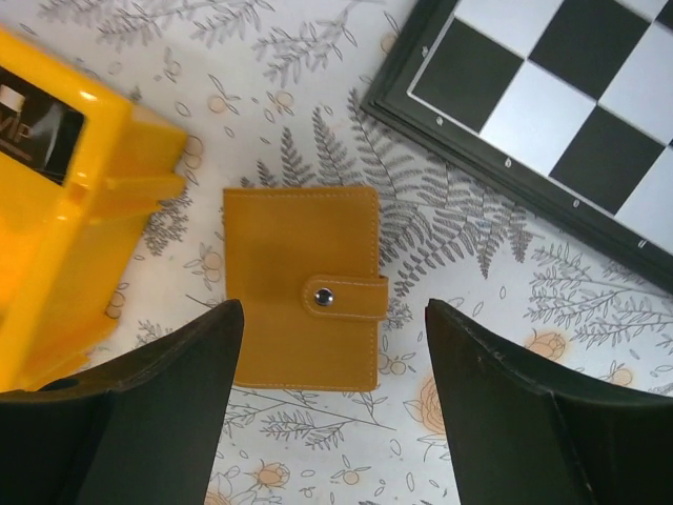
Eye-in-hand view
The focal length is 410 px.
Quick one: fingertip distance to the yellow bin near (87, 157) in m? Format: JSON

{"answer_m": 0.096}

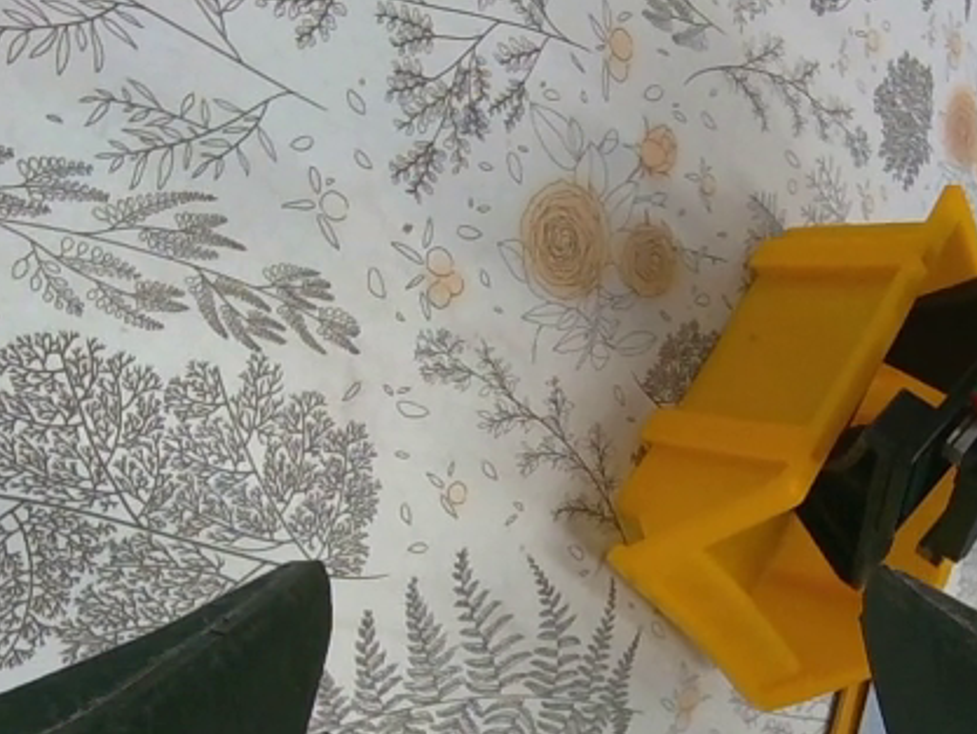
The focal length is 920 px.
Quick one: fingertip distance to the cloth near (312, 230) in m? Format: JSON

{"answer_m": 0.152}

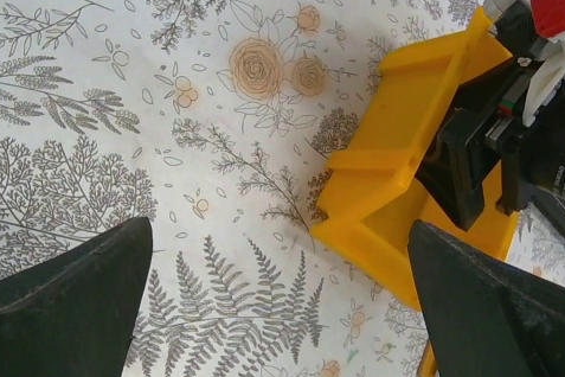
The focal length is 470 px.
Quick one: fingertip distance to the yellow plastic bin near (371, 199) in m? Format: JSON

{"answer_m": 0.128}

